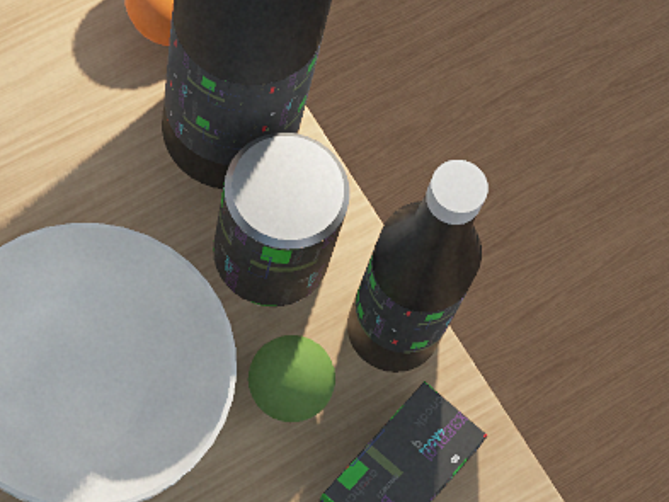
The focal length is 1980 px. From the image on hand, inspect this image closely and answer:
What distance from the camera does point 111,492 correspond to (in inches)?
45.88

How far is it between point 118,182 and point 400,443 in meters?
0.250

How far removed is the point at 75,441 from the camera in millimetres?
1194

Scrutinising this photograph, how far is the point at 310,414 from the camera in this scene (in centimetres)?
119.0

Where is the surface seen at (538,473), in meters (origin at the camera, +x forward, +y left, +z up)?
(1.227, -0.127, -0.139)

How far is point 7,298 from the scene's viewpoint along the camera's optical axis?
1.199 meters

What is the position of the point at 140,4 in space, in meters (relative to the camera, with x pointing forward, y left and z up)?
(1.257, 0.123, 0.156)

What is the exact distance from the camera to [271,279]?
1.195 m

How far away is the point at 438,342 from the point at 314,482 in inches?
4.53

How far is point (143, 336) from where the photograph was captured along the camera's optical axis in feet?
4.003

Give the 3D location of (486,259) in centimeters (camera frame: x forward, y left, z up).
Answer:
(230.2, -17.7, -1.0)

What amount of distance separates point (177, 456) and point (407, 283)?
184 millimetres

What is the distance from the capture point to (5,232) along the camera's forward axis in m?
1.241

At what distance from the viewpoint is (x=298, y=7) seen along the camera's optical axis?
3.463 feet

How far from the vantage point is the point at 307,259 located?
46.07 inches
